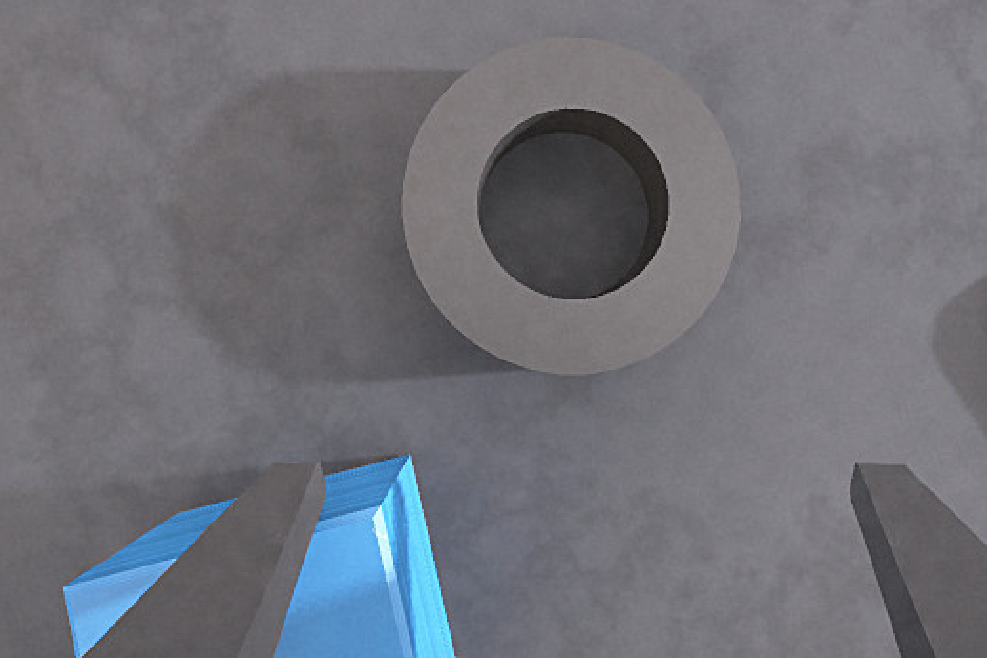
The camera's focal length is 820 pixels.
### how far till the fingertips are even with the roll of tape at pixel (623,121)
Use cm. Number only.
5.2

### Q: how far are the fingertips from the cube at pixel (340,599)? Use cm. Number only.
3.5

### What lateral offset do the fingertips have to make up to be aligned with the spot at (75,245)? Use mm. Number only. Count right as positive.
-91

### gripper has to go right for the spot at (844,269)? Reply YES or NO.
YES.

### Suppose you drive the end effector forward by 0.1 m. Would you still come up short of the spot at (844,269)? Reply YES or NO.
NO.

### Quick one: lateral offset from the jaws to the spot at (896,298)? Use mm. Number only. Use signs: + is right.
60

